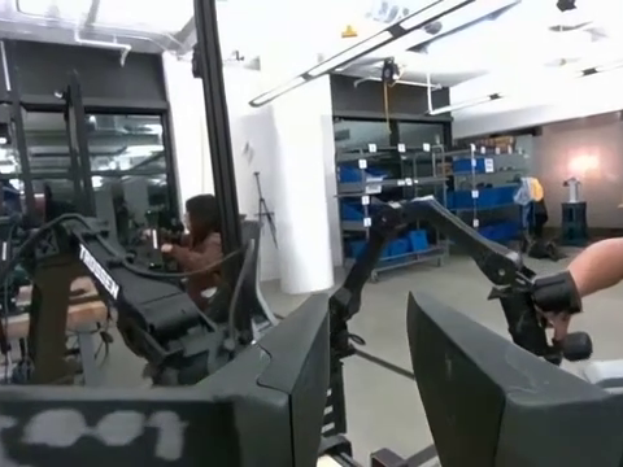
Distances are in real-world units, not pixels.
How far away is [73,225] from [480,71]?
6.176 metres

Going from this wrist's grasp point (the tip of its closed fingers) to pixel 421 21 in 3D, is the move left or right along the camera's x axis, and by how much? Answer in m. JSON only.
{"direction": "right", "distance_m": 0.801}

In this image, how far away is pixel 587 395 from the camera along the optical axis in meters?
0.051

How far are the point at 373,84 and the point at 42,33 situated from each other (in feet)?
12.745

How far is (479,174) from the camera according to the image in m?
5.748

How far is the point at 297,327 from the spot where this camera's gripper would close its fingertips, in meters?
0.033

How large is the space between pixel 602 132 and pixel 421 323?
628.8cm

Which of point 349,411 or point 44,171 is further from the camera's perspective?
point 44,171

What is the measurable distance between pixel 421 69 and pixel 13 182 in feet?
15.641

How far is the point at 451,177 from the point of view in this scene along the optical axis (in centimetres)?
583.9

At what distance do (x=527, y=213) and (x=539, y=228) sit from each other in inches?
10.18

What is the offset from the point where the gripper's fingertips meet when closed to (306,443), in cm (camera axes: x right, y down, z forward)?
(-1.7, 1.5, -3.9)

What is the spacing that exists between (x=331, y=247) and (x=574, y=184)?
323.5 cm

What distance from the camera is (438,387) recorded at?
0.268 ft

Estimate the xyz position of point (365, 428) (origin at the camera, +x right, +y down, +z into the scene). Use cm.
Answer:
(29.8, 107.3, 227.6)

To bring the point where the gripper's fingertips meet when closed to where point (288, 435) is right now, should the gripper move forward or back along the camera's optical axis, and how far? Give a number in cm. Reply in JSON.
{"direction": "back", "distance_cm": 5.4}

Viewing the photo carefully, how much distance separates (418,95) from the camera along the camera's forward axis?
606.5cm

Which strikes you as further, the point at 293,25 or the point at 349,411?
the point at 293,25

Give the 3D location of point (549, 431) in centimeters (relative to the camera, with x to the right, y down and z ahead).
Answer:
(2.8, 2.3, 4.7)

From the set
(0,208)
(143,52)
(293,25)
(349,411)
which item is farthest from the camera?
(143,52)

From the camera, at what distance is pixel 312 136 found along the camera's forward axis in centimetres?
505.5

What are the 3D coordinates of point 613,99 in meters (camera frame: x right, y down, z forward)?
(3.721, -1.657, 4.948)

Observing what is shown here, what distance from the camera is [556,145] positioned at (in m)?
5.395

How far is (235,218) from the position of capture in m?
0.850

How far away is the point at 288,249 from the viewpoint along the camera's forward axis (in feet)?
16.455

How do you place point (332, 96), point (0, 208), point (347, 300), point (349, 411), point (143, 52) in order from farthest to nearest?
1. point (332, 96)
2. point (143, 52)
3. point (0, 208)
4. point (349, 411)
5. point (347, 300)
